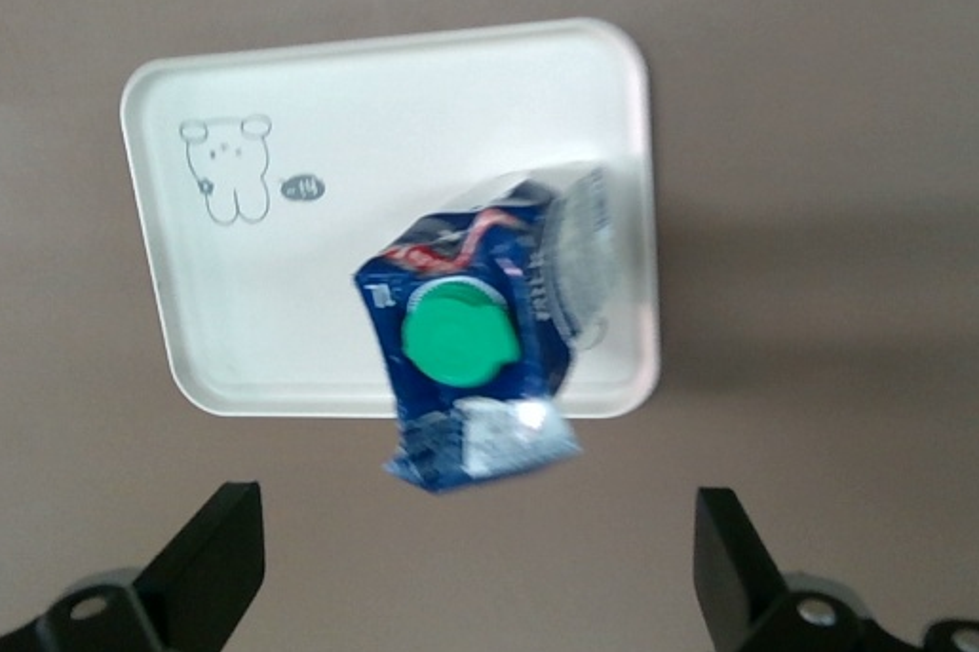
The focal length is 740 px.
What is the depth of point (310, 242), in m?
0.45
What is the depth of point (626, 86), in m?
0.39
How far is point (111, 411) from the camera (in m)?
0.50
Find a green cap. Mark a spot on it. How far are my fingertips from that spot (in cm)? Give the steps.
Where the fingertips would meet: at (486, 506), depth ≈ 16.4 cm
Green cap: at (460, 339), depth ≈ 25.8 cm
Ahead = object depth - fingertip depth = 25.8 - 16.4 = 9.4 cm
Right of the fingertips ≈ -1.5 cm
Down from the fingertips ≈ -2.5 cm
Straight-line distance = sqrt(ahead^2 + right^2 + down^2) = sqrt(9.4^2 + (-1.5)^2 + (-2.5)^2) = 9.8 cm
